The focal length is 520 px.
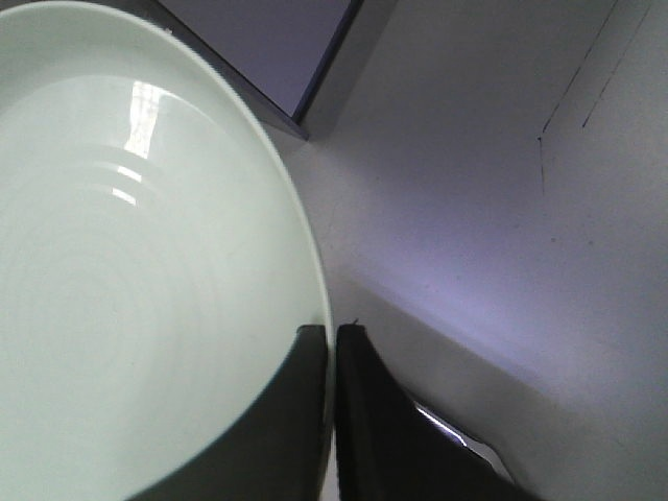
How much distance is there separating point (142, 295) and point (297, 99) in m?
0.987

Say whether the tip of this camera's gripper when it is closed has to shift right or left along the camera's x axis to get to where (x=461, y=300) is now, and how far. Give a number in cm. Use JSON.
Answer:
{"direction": "right", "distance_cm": 25.8}

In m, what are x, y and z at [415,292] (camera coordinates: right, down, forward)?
(0.171, 0.126, 1.075)

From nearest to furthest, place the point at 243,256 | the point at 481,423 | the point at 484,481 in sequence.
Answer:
the point at 484,481
the point at 243,256
the point at 481,423

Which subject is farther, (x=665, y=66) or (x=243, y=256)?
(x=665, y=66)

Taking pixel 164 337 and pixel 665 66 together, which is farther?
pixel 665 66

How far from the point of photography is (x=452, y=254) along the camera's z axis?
1.063 metres

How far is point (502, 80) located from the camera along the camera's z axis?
1.085 meters

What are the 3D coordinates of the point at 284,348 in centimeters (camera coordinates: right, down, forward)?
(-1.3, 3.1, 13.9)

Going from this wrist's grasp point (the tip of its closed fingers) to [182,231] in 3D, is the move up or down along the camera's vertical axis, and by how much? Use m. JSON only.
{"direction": "up", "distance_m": 0.030}

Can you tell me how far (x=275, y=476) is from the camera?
6.2cm

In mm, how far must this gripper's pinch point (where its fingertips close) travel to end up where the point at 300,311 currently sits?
22

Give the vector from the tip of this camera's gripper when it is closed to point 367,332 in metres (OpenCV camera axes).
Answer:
(0.073, 0.184, 0.986)

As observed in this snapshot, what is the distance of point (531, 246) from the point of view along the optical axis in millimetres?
1024

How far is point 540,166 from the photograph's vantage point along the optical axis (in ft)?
3.422

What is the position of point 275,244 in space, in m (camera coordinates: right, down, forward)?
(-0.016, 0.003, 0.141)

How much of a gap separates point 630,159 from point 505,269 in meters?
0.317

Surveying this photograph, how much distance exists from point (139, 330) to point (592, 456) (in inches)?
40.78

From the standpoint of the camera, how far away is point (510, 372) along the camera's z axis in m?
0.998

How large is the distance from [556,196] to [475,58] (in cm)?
33.9

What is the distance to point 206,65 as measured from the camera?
133 mm

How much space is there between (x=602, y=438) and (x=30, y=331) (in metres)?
1.047

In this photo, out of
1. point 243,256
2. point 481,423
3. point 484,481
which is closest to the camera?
point 484,481

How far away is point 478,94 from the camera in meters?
1.096

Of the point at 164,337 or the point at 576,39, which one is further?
the point at 576,39

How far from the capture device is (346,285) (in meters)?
1.150

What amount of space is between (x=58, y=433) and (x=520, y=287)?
974mm
